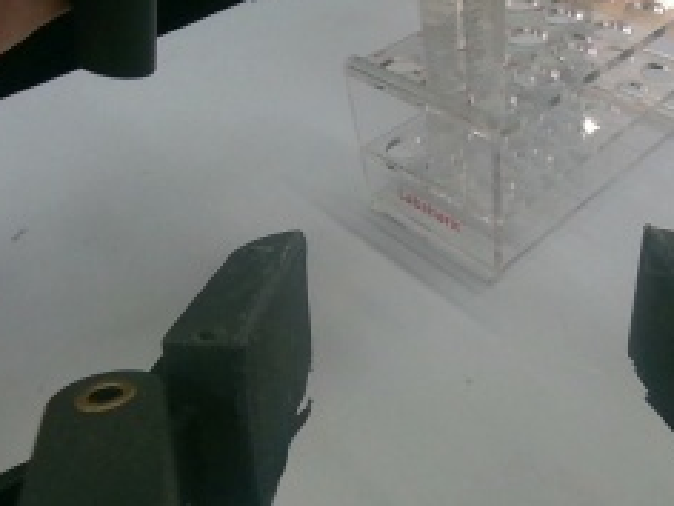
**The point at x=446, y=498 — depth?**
about 18.6 centimeters

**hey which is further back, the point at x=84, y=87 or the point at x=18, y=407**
the point at x=84, y=87

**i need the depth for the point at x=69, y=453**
about 6.6 centimeters

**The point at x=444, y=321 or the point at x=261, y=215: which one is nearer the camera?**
the point at x=444, y=321

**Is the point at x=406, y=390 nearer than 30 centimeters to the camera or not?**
yes

